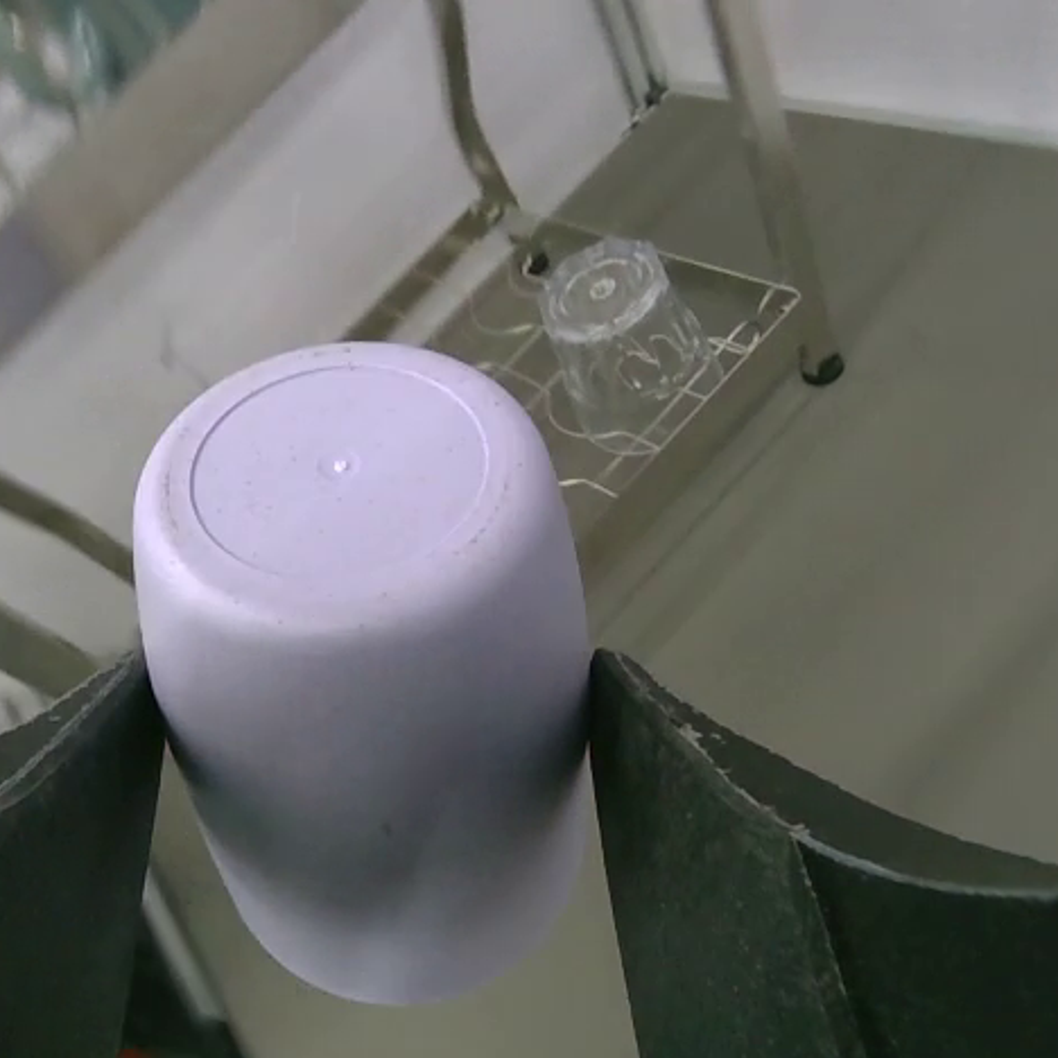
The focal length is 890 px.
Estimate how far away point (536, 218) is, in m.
0.620
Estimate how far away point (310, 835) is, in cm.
11.8
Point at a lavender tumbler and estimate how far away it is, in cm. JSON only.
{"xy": [362, 604], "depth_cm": 9.9}
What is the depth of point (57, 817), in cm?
9.6
